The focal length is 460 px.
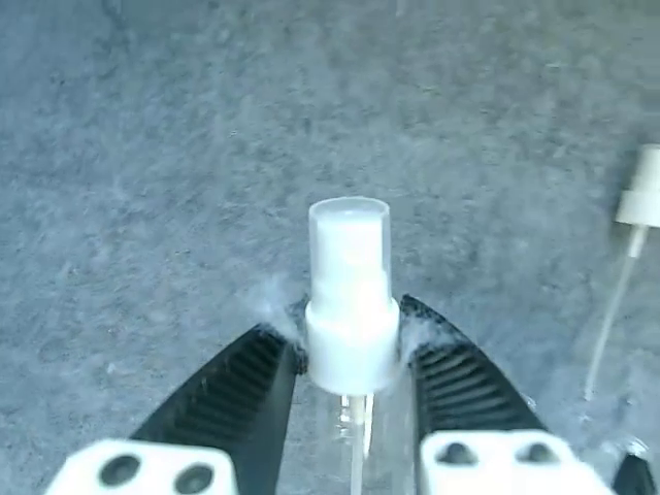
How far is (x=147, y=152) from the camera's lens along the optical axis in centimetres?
24.2

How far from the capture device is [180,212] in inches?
9.73

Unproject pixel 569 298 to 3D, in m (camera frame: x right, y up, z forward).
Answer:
(0.134, -0.029, 0.261)

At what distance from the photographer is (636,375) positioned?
270 mm

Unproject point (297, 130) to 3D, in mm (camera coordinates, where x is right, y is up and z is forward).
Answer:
(-17, 60, 242)

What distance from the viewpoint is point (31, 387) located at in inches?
10.30

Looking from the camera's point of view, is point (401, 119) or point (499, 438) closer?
point (499, 438)

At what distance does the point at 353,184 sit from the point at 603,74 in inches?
5.55

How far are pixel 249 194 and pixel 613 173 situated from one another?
0.195m

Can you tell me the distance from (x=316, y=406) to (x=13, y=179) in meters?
0.202

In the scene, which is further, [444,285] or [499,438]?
[444,285]

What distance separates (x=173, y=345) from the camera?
25.9 centimetres

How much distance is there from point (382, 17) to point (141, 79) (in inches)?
4.91

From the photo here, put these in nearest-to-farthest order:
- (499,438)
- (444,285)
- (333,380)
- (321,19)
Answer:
(499,438)
(333,380)
(321,19)
(444,285)

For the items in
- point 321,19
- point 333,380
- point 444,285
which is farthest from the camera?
point 444,285

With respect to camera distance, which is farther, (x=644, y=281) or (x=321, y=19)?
(x=644, y=281)

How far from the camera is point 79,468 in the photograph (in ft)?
0.241

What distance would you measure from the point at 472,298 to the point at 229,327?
0.447ft

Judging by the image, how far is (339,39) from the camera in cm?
23.5

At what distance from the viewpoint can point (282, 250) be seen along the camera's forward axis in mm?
252

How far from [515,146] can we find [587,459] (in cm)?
19.1

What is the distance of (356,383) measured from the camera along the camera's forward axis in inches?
4.73

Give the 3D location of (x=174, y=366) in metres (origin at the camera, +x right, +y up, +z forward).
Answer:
(-0.087, -0.067, 0.261)
